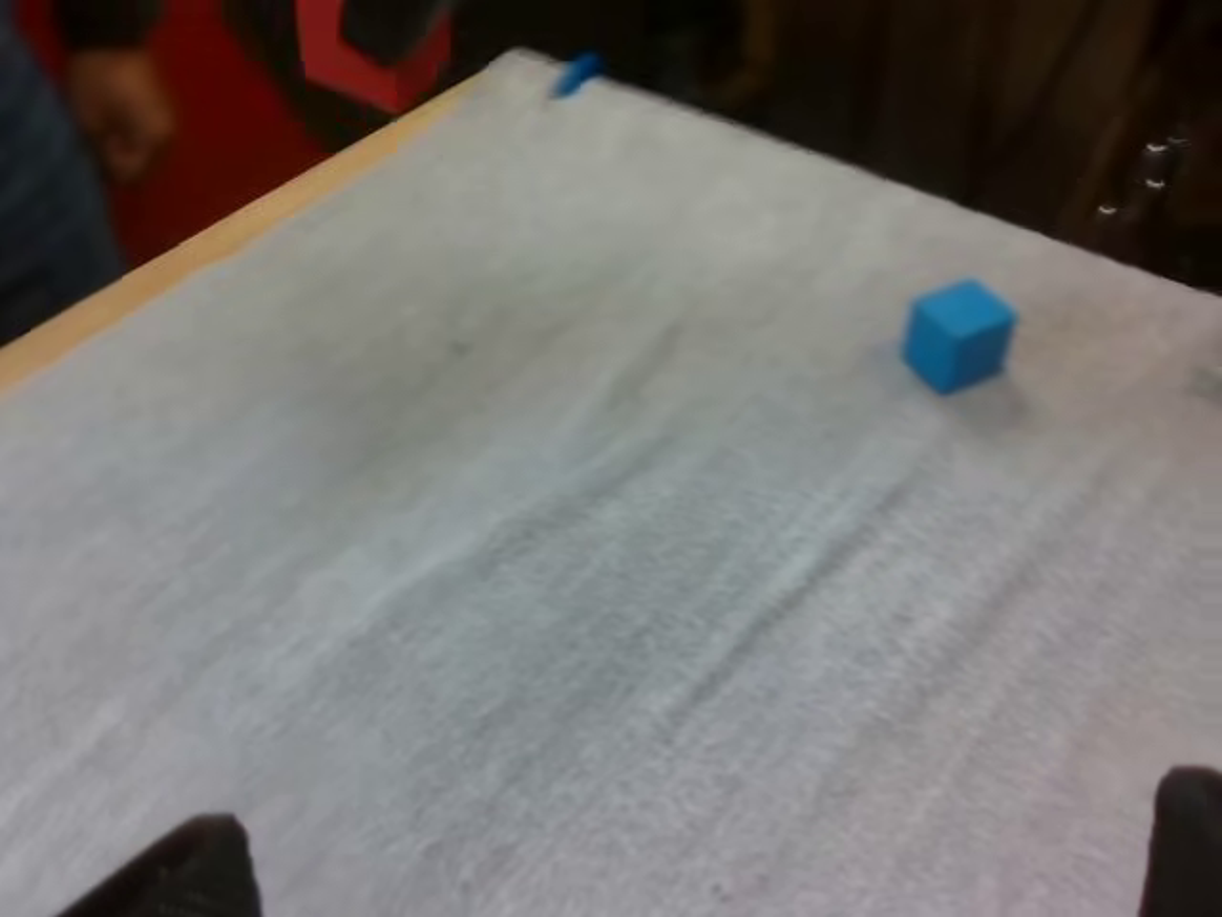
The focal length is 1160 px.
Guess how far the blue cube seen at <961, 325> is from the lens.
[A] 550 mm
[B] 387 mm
A
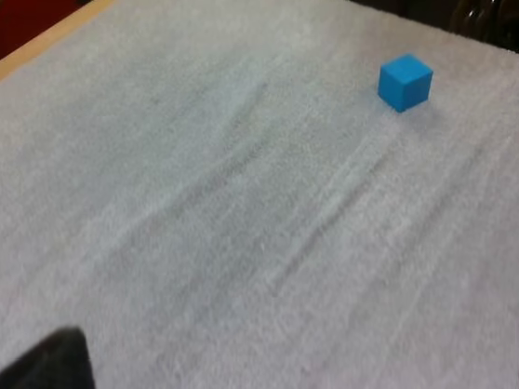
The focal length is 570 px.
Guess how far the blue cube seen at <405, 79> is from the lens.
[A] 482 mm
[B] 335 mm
A
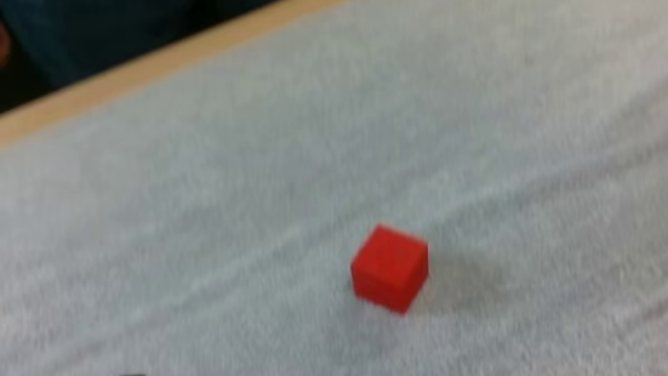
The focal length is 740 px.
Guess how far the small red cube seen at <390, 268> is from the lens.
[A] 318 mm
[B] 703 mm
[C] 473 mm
C
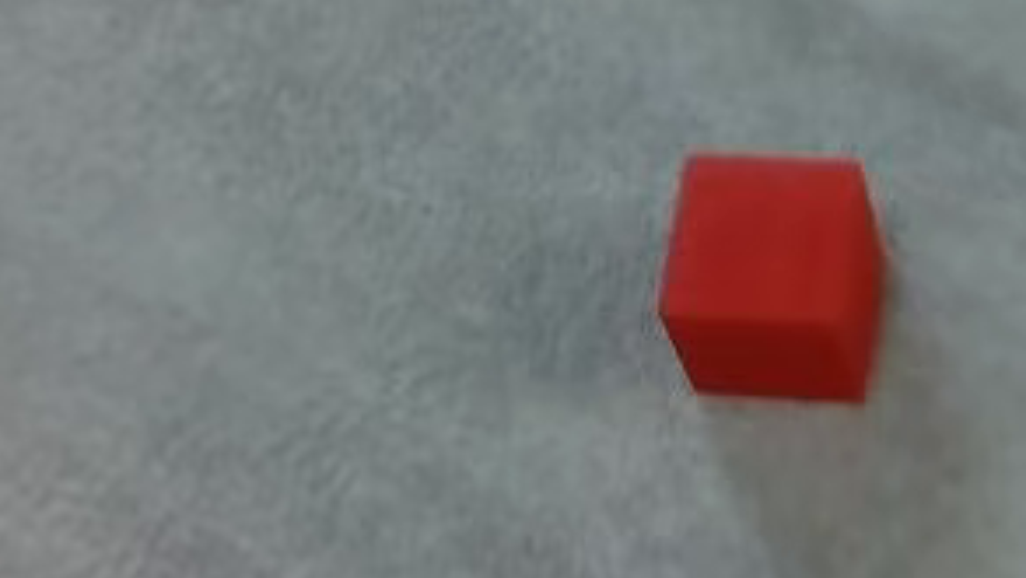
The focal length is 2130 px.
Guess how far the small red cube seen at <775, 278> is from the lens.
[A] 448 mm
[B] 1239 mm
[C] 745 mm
A
